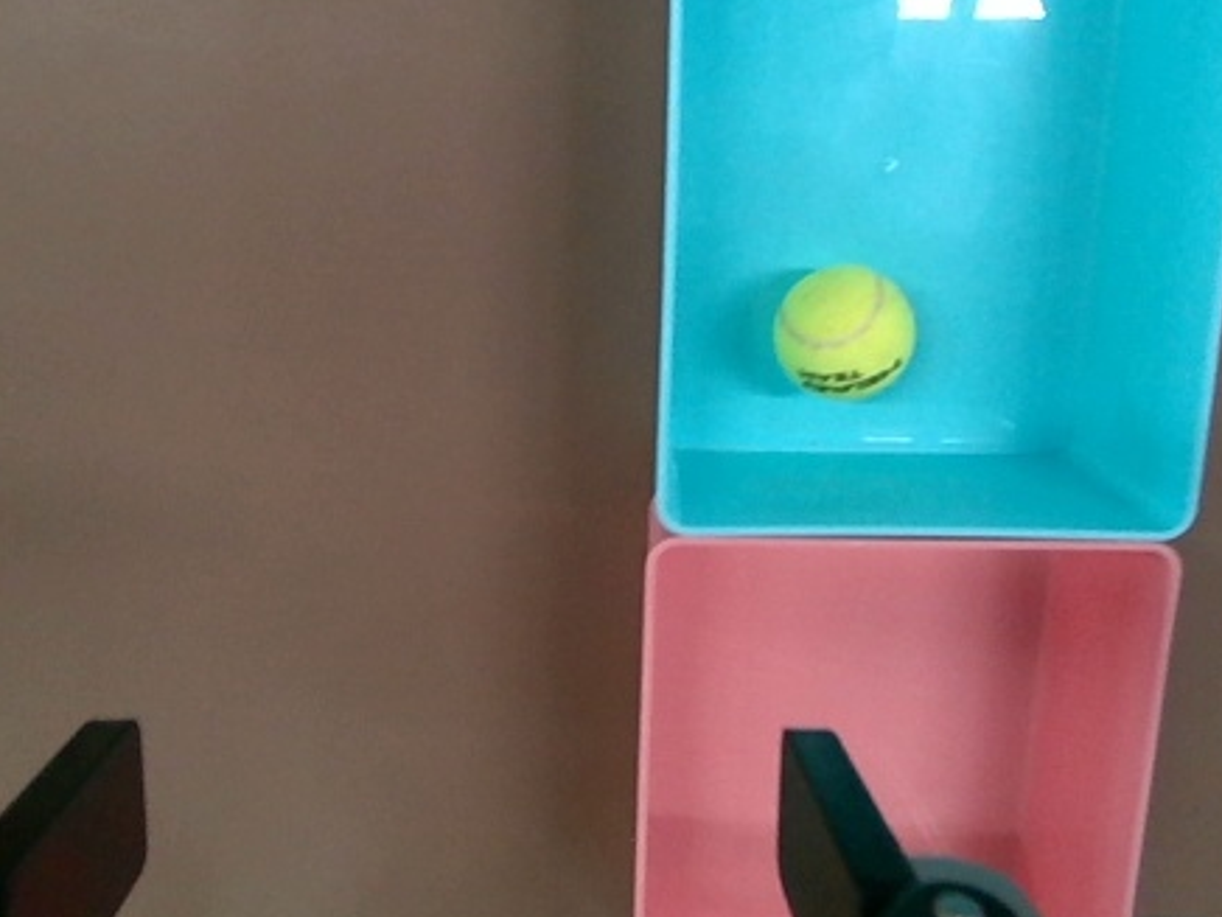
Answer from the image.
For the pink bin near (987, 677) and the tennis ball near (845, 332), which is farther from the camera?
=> pink bin
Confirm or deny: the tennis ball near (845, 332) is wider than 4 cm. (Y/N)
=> Y
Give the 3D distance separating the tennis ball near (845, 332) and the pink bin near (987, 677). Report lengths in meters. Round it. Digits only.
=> 0.23
